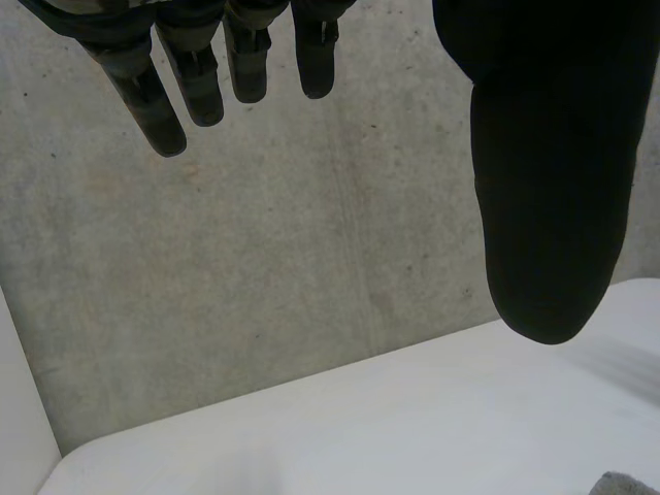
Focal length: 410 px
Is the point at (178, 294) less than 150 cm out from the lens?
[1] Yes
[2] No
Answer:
1
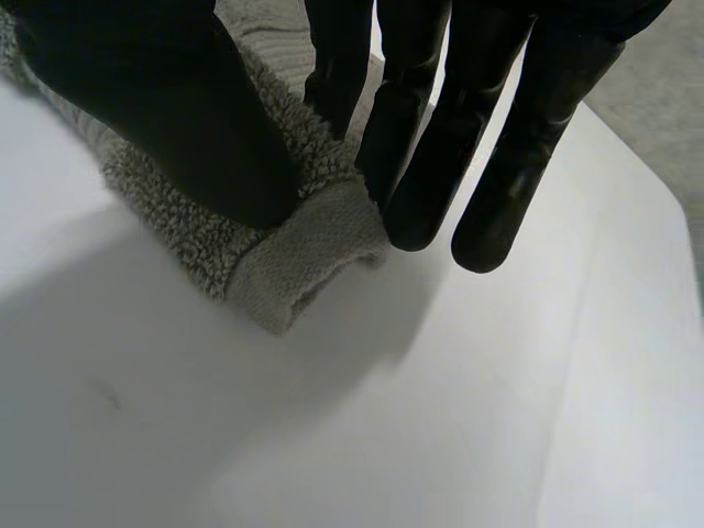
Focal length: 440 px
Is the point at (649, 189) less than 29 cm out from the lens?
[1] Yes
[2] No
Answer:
2
